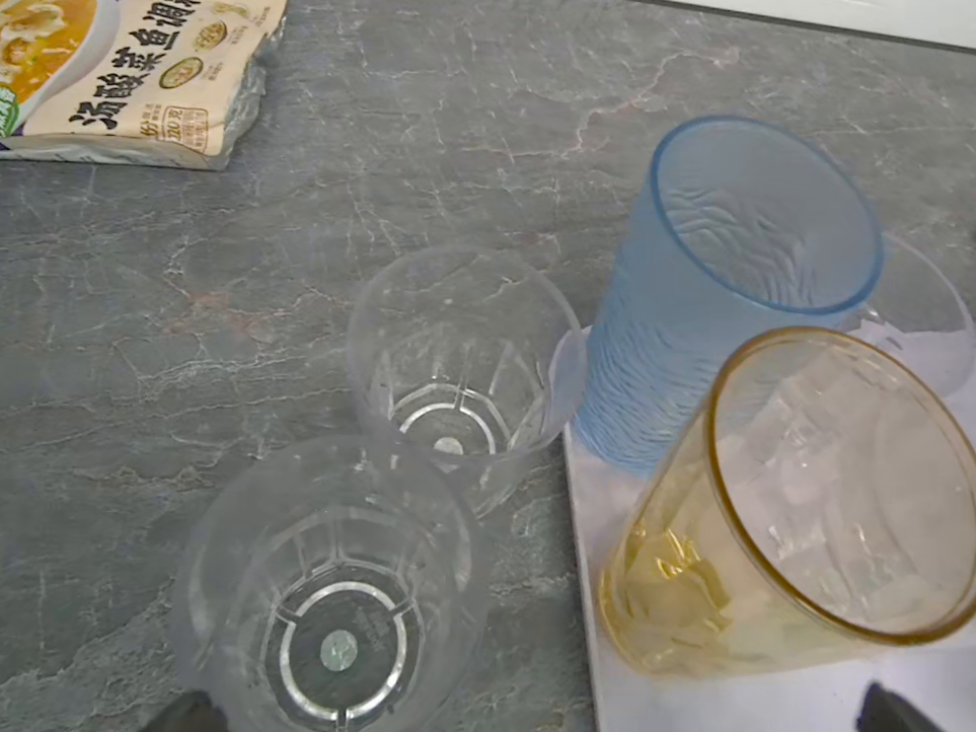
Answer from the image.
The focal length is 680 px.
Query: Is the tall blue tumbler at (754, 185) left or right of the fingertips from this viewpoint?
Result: right
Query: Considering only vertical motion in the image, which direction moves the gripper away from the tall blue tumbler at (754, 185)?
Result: down
